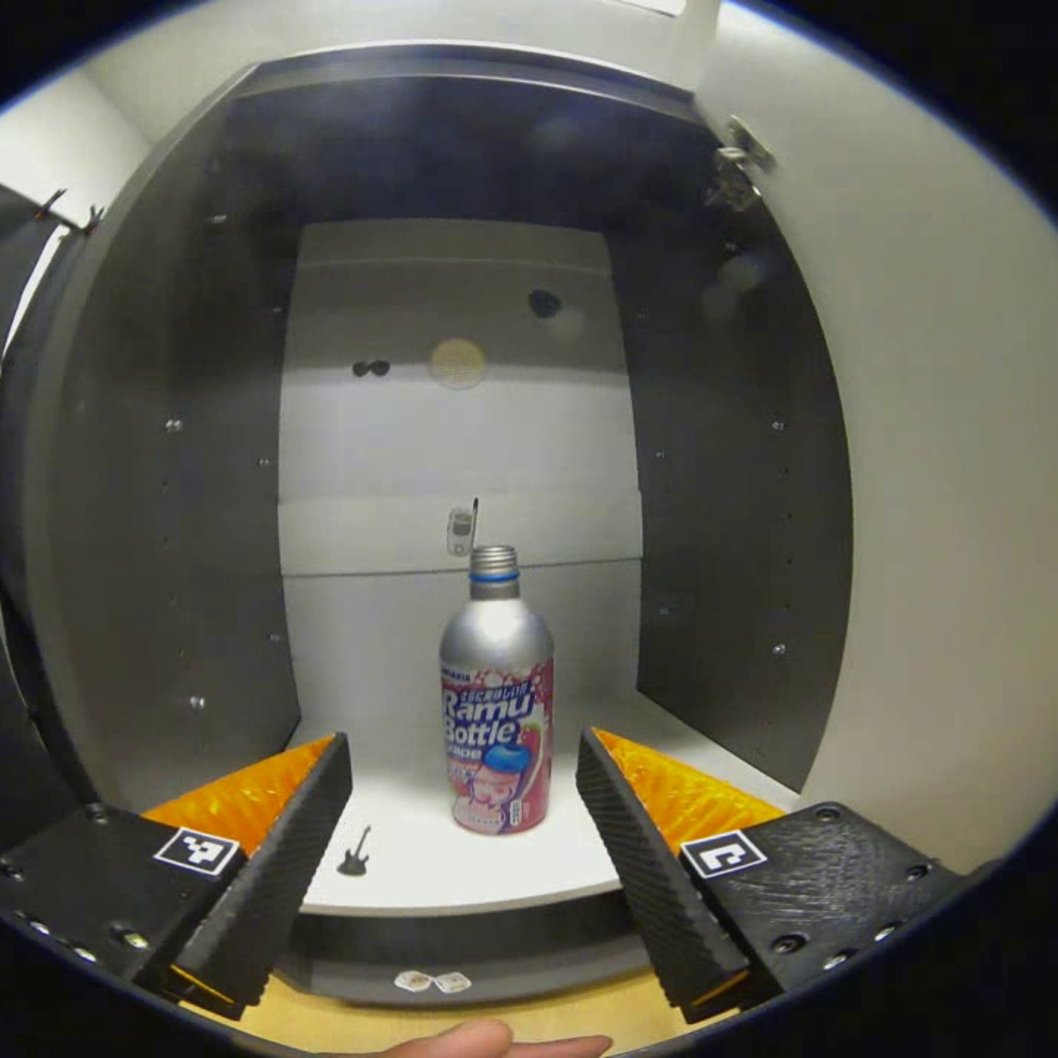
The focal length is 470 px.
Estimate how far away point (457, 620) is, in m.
0.243
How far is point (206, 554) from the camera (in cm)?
23.9
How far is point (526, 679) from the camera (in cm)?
22.8
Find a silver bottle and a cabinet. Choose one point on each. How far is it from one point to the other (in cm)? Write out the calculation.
Silver bottle: pixel (495, 706), depth ~ 22.4 cm
Cabinet: pixel (160, 485), depth ~ 18.5 cm
Gap in the image plane ~ 20.3 cm
Depth gap = 22.4 - 18.5 = 3.9 cm
Distance = sqrt(gap in the image plane**2 + depth gap**2) = sqrt(20.3**2 + 3.9**2) = 20.7 cm
